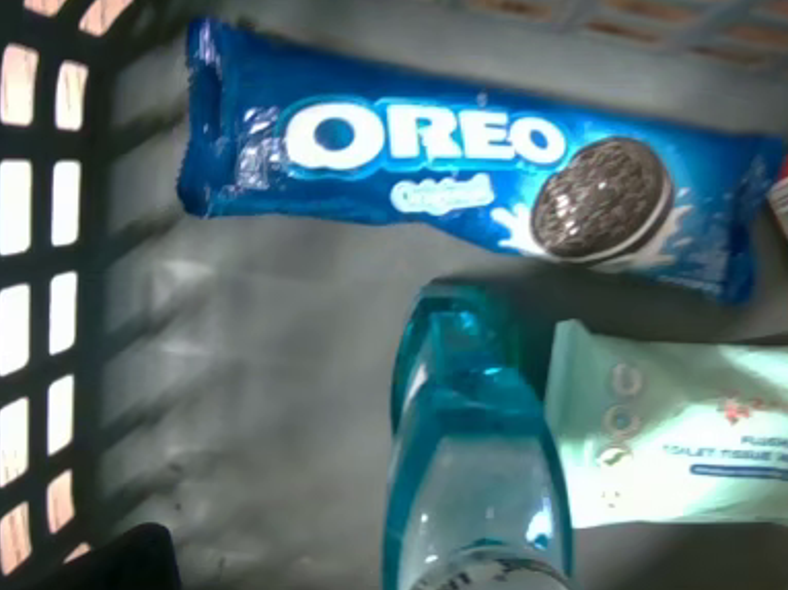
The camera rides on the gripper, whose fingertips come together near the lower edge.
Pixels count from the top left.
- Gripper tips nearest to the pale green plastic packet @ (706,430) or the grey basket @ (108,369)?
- The pale green plastic packet.
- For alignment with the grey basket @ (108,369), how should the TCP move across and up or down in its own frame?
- Left: 5.3 inches, down: 1.7 inches.
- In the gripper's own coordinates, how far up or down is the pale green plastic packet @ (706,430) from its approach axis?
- Down: 2.6 inches.
